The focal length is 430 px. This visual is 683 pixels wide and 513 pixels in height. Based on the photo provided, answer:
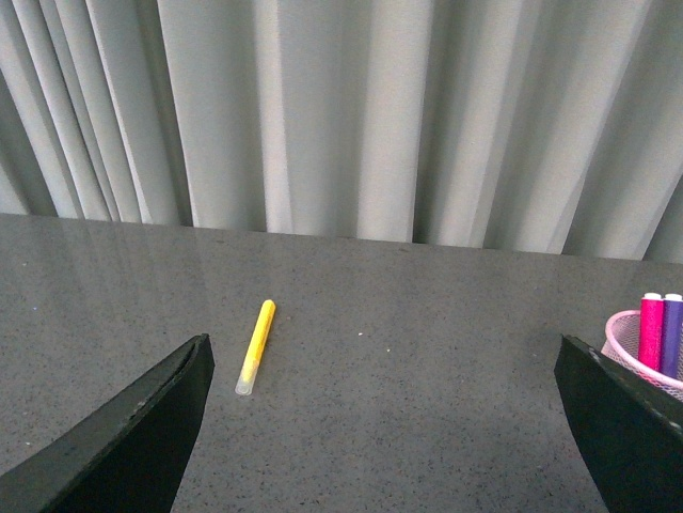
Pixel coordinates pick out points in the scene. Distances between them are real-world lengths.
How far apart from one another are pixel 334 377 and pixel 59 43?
21.46 inches

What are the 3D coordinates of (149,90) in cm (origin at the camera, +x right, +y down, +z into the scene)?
(-27.3, -24.5, 60.1)

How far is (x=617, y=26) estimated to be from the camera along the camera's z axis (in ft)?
1.603

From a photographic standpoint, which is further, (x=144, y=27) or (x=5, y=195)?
(x=5, y=195)

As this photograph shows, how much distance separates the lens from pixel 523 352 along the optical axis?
0.471 m

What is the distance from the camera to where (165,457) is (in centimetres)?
7.9

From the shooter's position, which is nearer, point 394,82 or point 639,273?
point 394,82

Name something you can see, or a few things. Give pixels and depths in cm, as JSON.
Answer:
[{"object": "cup", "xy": [633, 339], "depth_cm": 39.3}]

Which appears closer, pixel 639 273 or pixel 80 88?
pixel 80 88

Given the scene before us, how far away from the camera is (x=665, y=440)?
0.070 meters

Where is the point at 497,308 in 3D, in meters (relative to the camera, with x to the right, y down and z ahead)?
(0.199, 0.058, 0.541)

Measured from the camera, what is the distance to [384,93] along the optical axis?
22.34 inches

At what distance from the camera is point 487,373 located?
0.442 m

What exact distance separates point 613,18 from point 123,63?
0.604 meters

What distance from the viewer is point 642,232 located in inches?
24.92

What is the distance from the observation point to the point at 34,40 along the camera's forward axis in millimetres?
538

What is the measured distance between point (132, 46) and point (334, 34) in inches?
10.51

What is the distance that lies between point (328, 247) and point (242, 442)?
0.361 meters
